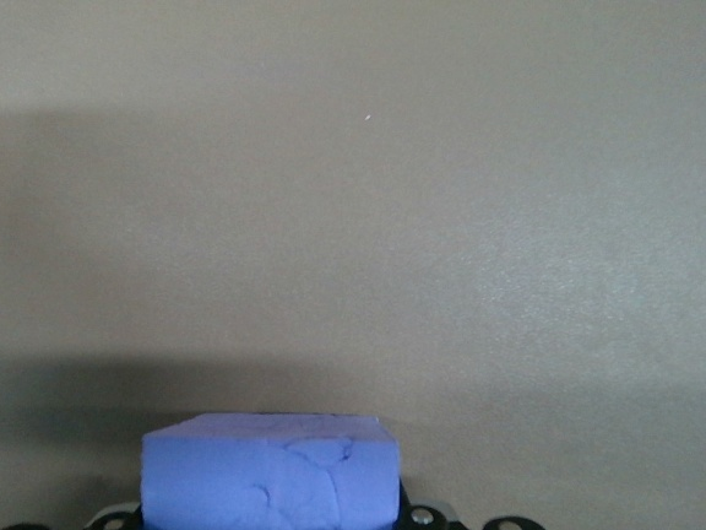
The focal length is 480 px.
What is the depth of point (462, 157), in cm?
17.8
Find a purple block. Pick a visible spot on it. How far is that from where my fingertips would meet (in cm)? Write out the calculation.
Where the fingertips would meet: at (285, 469), depth ≈ 16.4 cm
Purple block: at (262, 502), depth ≈ 10.4 cm
Ahead = object depth - fingertip depth = 10.4 - 16.4 = -6.0 cm
Right of the fingertips ≈ -0.1 cm
Down from the fingertips ≈ -1.5 cm
Distance = sqrt(ahead^2 + right^2 + down^2) = sqrt((-6.0)^2 + (-0.1)^2 + (-1.5)^2) = 6.2 cm
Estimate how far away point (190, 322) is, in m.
0.183
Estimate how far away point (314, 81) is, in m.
0.186
